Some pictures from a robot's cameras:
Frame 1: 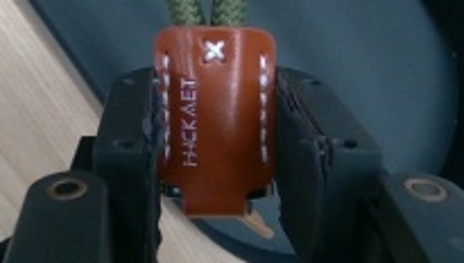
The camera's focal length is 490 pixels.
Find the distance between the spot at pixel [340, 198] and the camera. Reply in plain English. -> About 2.9 inches from the camera.
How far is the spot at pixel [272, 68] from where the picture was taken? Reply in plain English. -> It's 3.4 inches away.
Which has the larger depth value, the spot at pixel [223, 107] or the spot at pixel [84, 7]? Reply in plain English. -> The spot at pixel [84, 7] sits farther back.
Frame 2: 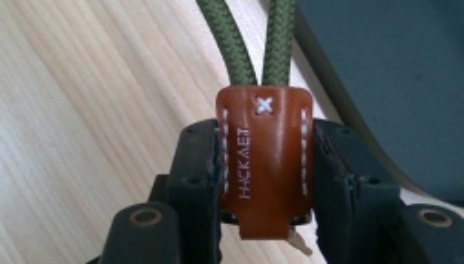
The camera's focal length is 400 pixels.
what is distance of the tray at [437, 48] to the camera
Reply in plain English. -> About 9.0 inches.
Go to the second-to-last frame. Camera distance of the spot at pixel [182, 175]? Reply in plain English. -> Somewhere near 3.4 inches.
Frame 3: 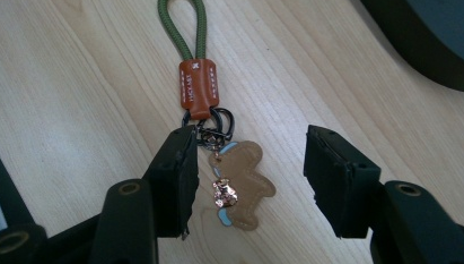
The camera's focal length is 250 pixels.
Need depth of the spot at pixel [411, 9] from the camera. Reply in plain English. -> It's about 6.1 inches away.
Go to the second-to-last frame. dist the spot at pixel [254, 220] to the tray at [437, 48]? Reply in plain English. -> I get 7.8 inches.
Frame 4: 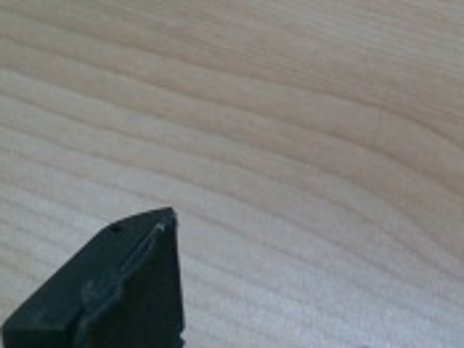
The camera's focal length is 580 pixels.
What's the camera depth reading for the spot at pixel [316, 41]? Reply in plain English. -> It's 7.1 inches away.
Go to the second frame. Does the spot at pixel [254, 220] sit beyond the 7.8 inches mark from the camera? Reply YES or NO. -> NO
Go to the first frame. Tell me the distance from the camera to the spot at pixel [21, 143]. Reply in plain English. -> Estimated at 8.2 inches.
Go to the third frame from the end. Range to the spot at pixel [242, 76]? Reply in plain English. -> Estimated at 3.5 inches.
